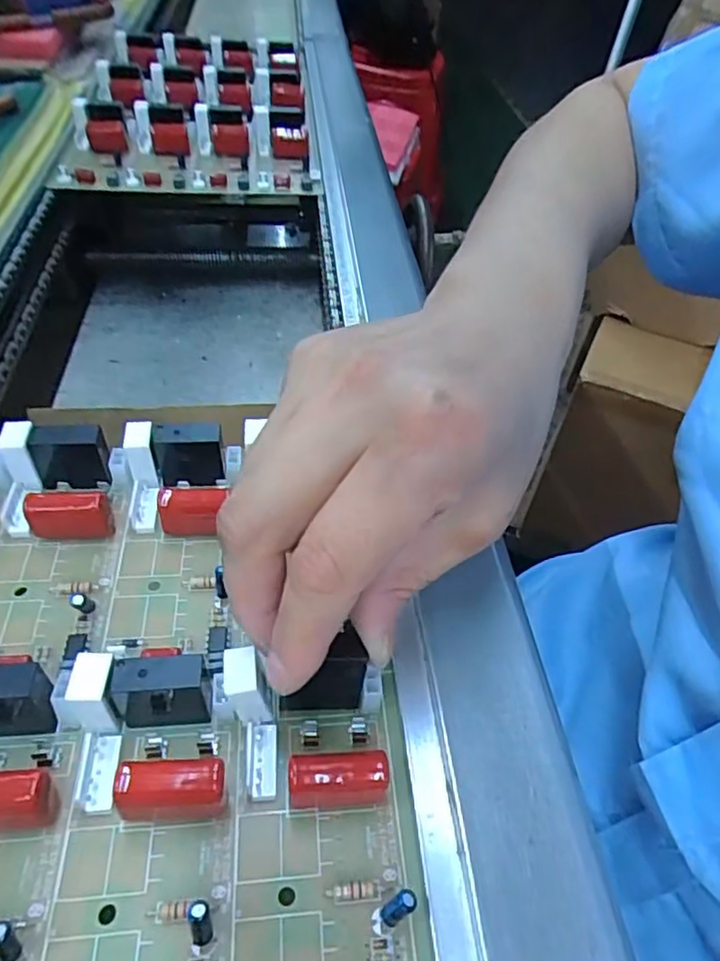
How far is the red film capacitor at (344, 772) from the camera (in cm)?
17.2
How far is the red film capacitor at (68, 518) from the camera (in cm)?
22.5
